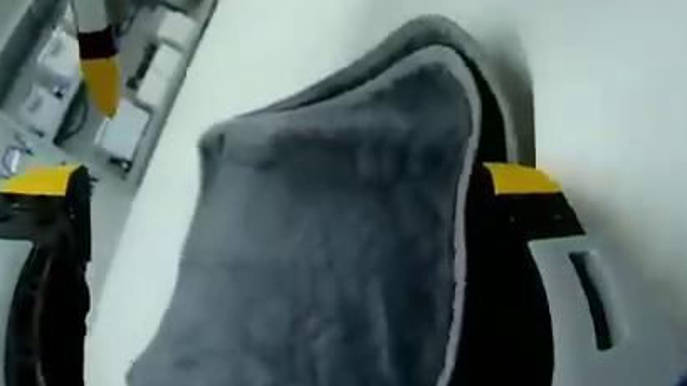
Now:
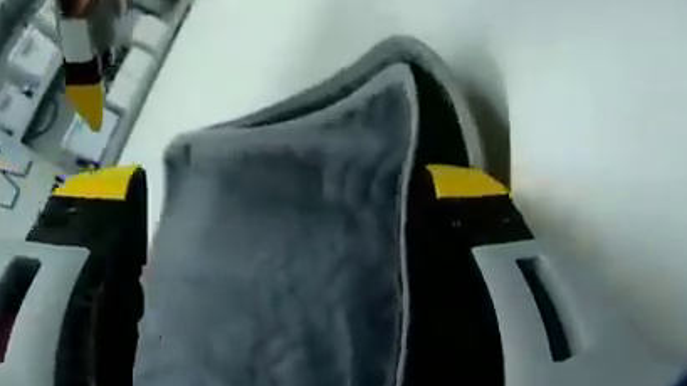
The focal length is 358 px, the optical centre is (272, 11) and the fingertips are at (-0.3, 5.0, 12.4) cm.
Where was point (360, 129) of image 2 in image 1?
[389, 108]
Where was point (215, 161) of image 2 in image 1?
[248, 148]
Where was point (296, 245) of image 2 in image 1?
[331, 223]
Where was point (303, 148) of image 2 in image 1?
[333, 129]
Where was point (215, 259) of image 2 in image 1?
[253, 243]
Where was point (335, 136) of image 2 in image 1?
[364, 116]
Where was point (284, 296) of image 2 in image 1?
[322, 272]
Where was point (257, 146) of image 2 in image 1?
[288, 130]
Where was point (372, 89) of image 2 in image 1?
[401, 70]
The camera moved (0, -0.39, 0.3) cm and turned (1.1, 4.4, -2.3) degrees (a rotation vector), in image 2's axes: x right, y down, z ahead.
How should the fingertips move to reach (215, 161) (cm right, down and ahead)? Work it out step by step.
In image 1: (248, 148)
Lens distortion: small
Corrected for the turn = (248, 148) rotated by (-1.1, -4.4, 2.3) degrees = (214, 156)
Shift in y = 156 - 161 = -5 px, too small to triangulate
Estimated depth ~ 26.0 cm
Right of the camera ~ -4.5 cm
Down from the camera ~ 11.8 cm
Offset = (right, down, depth) - fingertips = (-4.5, 11.8, 26.0) - (-0.3, 5.0, 12.4) = (-4.2, 6.8, 13.6) cm
Would closing now pinch that exact spot? no
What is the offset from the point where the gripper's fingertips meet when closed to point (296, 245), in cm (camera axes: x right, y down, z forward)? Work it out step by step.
In image 1: (331, 223)
Lens distortion: significant, but it mostly cancels in the depth
Corrected for the turn = (331, 223) rotated by (-1.1, -4.4, 2.3) degrees = (295, 232)
Shift in y = 232 - 245 = -13 px
Pixels from centre = 232 - 11 = 221 px
Depth = (focal length * move down - pixels from centre * move ahead) / shift = (358 * (-0.39) - 221 * 0.3) / (-13) = (-139.62 - 66.3) / (-13) = -205.92 / (-13) = 15.8 cm
Right of the camera ~ 1.2 cm
Down from the camera ~ 12.3 cm
Offset = (right, down, depth) - fingertips = (1.2, 12.3, 15.8) - (-0.3, 5.0, 12.4) = (1.5, 7.3, 3.4) cm
Would closing now pinch that exact spot? no
